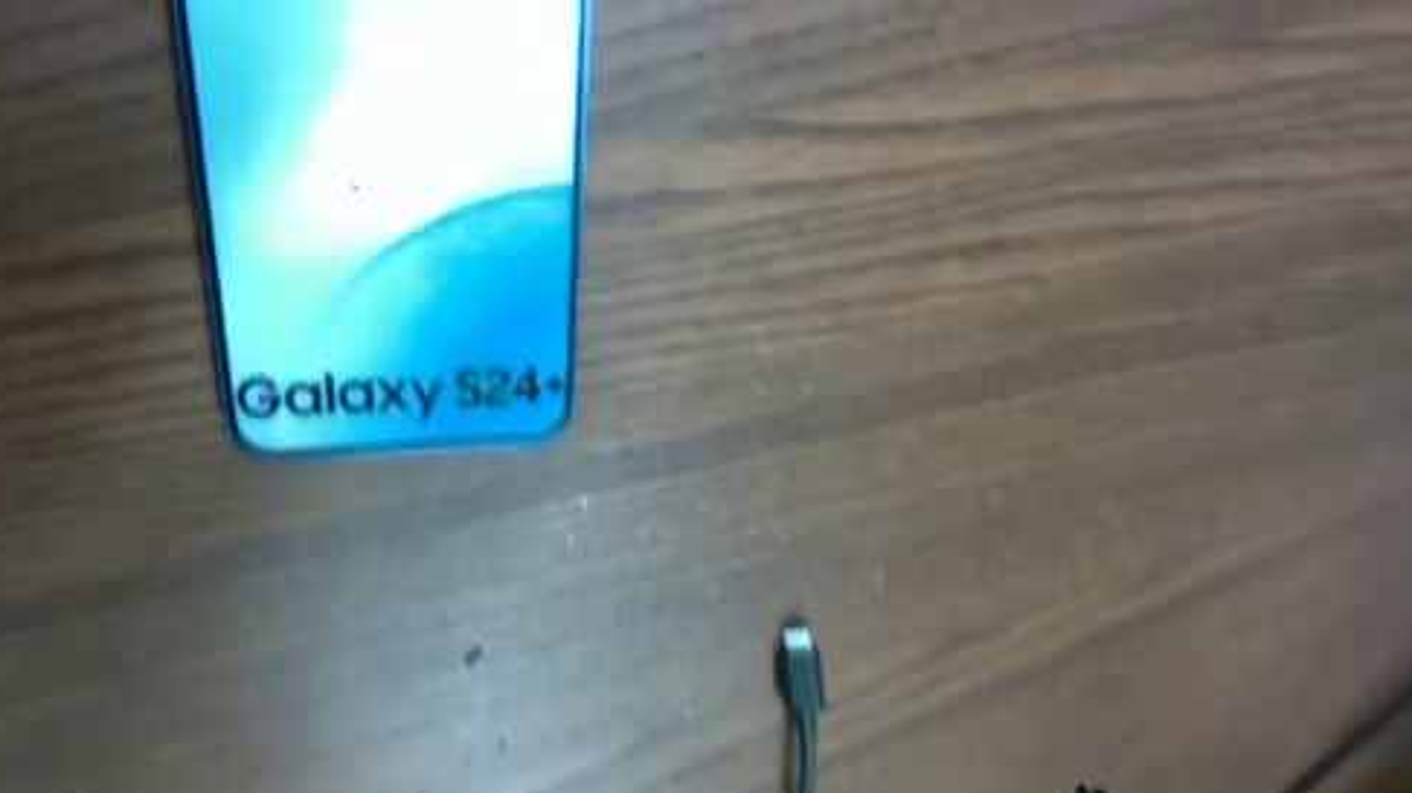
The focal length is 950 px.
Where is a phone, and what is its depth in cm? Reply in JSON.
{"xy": [382, 111], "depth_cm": 17.9}
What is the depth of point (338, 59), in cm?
17.2
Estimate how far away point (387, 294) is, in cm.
19.5
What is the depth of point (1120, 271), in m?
0.259
